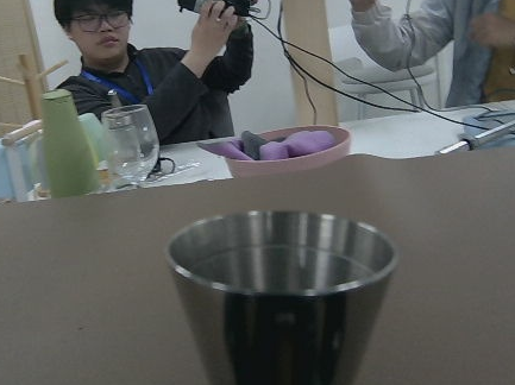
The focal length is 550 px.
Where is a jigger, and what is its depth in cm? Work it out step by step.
Pixel: (288, 332)
Edge pixels: (188, 319), (375, 319)
Size in pixels = 375 - 188 = 187 px
Real size ≈ 5.3 cm
Depth = focal length * real size / size in pixels = 550 * 5.3 / 187 = 15.6 cm
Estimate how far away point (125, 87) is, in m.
1.192
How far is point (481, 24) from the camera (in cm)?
114.8
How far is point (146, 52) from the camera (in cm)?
126.5
